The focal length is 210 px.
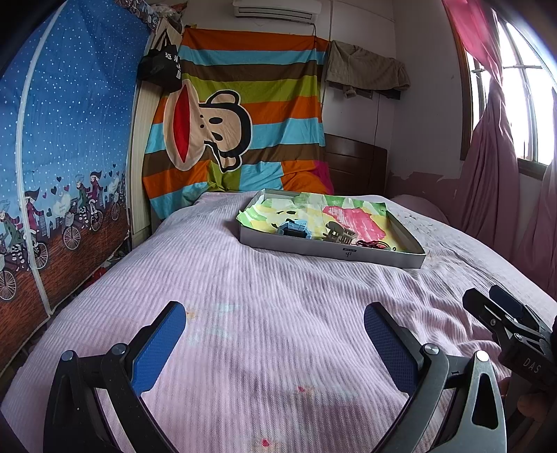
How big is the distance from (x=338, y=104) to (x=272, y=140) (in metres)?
0.738

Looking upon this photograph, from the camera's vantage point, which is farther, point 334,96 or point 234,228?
point 334,96

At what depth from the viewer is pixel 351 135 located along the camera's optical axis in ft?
5.228

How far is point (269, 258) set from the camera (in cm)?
29.9

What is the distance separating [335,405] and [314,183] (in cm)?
132.8

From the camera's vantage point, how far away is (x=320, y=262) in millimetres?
318

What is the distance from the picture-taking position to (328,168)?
5.185ft

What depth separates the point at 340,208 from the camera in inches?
20.65

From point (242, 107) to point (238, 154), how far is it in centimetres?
40.1

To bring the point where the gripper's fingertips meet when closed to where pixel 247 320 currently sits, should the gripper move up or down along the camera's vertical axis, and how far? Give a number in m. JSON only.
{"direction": "down", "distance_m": 0.035}

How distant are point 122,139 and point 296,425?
1.216 metres

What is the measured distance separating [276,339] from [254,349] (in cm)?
2.4

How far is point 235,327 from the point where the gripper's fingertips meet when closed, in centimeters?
6.5

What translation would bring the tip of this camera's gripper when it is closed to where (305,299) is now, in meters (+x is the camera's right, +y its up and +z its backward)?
(0.036, -0.031, -0.113)

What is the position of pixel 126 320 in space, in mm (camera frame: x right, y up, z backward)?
(-118, -61, -131)

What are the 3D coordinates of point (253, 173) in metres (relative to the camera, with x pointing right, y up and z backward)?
(-0.136, 0.443, -1.313)

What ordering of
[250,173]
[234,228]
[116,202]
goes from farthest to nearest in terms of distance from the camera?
[250,173]
[116,202]
[234,228]

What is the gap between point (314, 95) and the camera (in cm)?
139.7

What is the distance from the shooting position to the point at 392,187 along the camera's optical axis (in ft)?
5.405

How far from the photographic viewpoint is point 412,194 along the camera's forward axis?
4.533 feet

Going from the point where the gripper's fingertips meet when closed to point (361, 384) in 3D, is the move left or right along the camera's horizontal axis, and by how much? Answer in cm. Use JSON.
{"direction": "right", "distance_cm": 7.1}

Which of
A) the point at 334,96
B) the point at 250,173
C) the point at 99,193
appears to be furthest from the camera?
the point at 334,96

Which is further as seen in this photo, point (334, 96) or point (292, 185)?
point (334, 96)

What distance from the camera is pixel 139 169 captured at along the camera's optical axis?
110.5 centimetres

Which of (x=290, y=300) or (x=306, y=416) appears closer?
(x=306, y=416)

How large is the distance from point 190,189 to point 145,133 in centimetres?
51.6

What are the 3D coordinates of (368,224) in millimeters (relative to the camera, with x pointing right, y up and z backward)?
(227, 44, -486)
